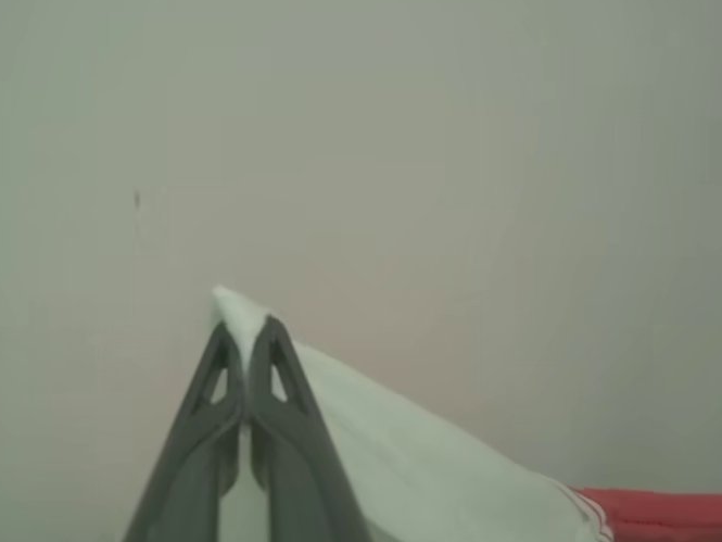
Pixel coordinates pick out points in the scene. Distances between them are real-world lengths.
Measure the point at x=648, y=437 to the point at x=526, y=261, straight line. Just about 314mm.
Distance of the point at x=547, y=156 from the lens? About 523mm from the camera.
Along the viewing direction, how far away is the point at x=20, y=443? 332mm from the camera.
hey which is further back, the point at x=49, y=369 or the point at x=526, y=261 Farther: the point at x=526, y=261
Find the real distance, not the image one, between the point at x=49, y=369 and the point at x=380, y=204. roughly 288mm
Give me the range from the camera to the point at x=321, y=314. 439mm from the camera.
In this picture, how far from the camera is the point at x=648, y=437? It's roughly 684mm from the lens.
